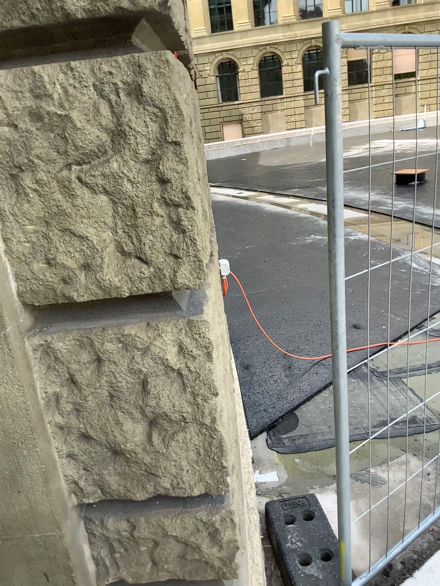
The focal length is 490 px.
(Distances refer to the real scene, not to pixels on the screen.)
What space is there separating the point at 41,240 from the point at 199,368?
16.4 inches

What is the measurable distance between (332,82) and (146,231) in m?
0.52

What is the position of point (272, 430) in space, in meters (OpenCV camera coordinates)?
(0.32, 0.86, 3.00)

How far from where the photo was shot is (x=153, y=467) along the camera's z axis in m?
1.14

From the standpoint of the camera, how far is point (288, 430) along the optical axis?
2947 millimetres

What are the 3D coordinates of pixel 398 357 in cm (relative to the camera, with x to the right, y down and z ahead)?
(125, 46, 343)

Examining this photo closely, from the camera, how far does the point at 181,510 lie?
119 centimetres

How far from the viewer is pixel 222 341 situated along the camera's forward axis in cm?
129

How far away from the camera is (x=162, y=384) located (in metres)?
1.07

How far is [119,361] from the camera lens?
1.05 meters

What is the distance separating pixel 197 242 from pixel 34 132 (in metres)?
0.36

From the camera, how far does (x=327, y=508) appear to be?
224cm

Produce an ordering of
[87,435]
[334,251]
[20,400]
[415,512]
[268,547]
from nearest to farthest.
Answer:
[20,400]
[87,435]
[334,251]
[268,547]
[415,512]

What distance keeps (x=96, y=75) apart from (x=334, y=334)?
2.93ft

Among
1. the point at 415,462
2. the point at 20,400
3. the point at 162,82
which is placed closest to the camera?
the point at 162,82

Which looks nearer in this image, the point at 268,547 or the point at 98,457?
the point at 98,457

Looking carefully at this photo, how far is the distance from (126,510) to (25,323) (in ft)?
1.76

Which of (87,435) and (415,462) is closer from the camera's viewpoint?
(87,435)

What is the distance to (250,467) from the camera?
7.03ft

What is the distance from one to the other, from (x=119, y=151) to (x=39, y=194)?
7.0 inches

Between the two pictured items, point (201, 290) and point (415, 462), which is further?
point (415, 462)

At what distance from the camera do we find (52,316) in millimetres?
1070

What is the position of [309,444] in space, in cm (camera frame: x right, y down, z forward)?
(51, 88, 281)
